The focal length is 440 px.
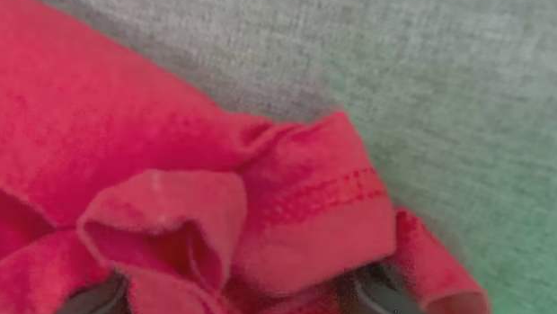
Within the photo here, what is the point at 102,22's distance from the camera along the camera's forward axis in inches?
3.58

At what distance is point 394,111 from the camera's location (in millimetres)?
82

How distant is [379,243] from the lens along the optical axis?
0.081m

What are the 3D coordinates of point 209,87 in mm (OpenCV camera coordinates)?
(-14, -14, 88)

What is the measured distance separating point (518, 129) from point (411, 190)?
0.020 meters

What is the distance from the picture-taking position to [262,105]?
86mm

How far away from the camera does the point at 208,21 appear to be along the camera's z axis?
0.282ft

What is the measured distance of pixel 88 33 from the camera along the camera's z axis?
8.9 centimetres

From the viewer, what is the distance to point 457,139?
81 mm

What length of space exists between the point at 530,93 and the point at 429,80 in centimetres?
1.6

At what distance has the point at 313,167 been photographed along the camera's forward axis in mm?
83

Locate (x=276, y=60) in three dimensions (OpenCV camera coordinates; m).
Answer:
(-0.001, -0.018, 0.085)

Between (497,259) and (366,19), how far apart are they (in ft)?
0.158

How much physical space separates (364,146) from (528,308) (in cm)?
4.1

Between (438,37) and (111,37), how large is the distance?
64 millimetres

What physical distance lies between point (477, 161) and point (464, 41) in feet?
0.067

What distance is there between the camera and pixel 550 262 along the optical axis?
8.1 cm

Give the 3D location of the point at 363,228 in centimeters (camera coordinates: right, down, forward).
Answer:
(1.5, 1.3, 8.2)
